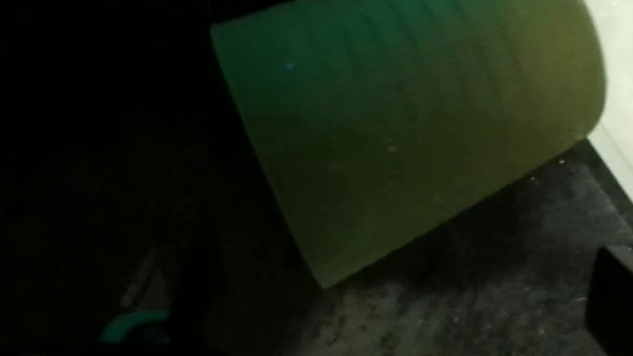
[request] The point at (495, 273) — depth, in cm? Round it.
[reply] 24 centimetres
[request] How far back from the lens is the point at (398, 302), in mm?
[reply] 241 millimetres
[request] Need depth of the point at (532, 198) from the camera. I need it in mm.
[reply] 231 millimetres
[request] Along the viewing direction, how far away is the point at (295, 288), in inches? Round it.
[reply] 9 inches
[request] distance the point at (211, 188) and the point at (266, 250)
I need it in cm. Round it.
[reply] 3 centimetres
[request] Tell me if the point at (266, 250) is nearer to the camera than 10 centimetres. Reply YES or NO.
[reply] NO
